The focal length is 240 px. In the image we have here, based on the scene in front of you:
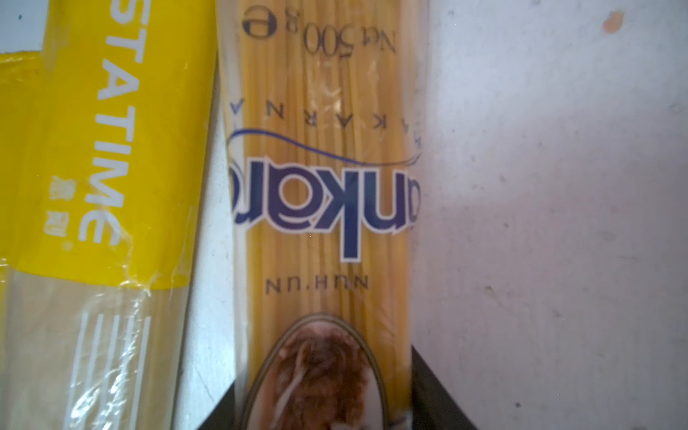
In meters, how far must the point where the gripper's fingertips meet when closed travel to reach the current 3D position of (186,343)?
0.073

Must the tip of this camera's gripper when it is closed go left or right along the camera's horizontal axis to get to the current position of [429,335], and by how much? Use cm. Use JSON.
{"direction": "right", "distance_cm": 4.0}

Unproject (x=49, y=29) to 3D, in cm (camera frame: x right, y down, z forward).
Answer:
(-12.6, -7.8, 10.8)

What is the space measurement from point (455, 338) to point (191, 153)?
132 mm

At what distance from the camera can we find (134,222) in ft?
0.326

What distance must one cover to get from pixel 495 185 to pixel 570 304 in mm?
47

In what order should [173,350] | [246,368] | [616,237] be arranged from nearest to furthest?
1. [246,368]
2. [616,237]
3. [173,350]

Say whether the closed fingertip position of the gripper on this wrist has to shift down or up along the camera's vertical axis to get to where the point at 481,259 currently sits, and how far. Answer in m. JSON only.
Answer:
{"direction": "up", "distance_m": 0.034}

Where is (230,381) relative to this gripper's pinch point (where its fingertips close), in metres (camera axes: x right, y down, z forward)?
(-0.045, 0.023, 0.019)

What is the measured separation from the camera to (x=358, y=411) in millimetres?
63

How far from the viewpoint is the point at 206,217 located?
0.118m

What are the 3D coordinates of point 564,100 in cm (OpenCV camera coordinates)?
(8.7, -3.9, 8.9)

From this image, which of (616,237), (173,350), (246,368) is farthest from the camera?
(173,350)

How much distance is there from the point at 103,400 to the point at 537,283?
0.176 m

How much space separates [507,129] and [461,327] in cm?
7.4

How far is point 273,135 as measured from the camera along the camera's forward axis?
0.067 meters

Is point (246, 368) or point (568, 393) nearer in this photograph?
point (246, 368)

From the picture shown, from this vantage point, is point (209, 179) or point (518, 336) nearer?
point (518, 336)

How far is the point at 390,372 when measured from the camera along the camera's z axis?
66 millimetres

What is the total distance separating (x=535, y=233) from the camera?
8.9cm

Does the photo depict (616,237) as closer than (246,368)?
No

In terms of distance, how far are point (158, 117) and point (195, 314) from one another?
0.085 m

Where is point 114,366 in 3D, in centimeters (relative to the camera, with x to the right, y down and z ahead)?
(-8.9, 5.9, 9.9)

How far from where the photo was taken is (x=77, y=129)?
0.099 meters

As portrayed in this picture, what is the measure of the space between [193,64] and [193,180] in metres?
0.046

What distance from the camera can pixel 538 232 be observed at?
89mm

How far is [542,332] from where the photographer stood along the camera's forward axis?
88 millimetres
